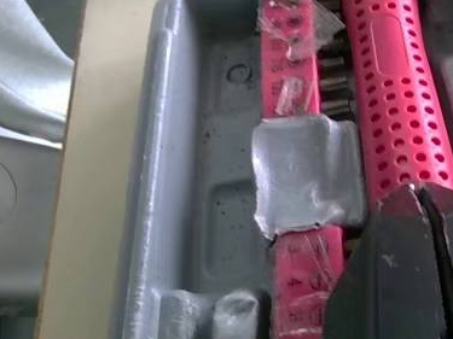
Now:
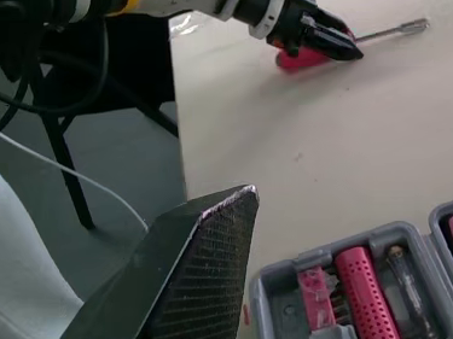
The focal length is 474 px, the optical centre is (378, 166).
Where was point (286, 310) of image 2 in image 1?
[233, 73]
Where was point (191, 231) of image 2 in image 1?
on the gripper
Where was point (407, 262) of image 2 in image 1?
out of view
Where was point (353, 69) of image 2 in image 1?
out of view
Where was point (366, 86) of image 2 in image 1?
out of view
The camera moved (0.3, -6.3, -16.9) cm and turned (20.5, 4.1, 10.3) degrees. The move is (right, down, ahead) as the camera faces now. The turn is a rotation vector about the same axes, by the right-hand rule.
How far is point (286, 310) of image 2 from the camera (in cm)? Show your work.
In image 1: (233, 73)
Lens distortion: small
Corrected for the turn = (233, 73) rotated by (-20.5, -4.1, -10.3) degrees = (195, 275)
Parallax in x = 195 - 286 = -91 px
Pixels from centre = 195 - 378 = -183 px
Depth = (focal length * move right - pixels from centre * move ahead) / parallax = (474 * 0.3 - (-183) * (-16.9)) / (-91) = (142.2 - 3092.7) / (-91) = -2950.5 / (-91) = 32.4 cm
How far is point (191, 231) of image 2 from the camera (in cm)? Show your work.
In image 1: it moves with the camera, so can't triangulate
Depth by eye: about 7.1 cm
